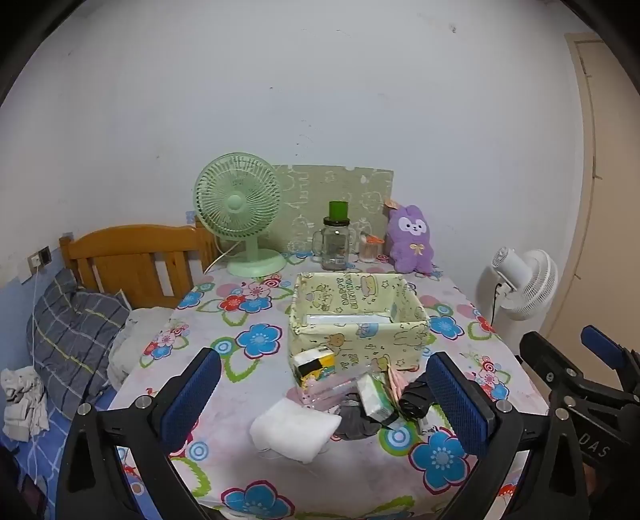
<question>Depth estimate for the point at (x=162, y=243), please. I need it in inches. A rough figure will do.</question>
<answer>29 inches from the camera.</answer>
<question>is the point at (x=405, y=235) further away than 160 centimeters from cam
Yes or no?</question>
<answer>no</answer>
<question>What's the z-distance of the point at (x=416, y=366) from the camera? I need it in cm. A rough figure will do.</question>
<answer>35 centimeters or so.</answer>
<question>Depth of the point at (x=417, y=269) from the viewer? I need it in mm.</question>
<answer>Depth: 681 millimeters.</answer>
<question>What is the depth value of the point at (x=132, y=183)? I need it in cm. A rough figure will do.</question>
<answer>The point at (x=132, y=183) sits about 65 centimeters away.</answer>
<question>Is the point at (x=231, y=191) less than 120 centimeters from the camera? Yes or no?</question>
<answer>yes</answer>
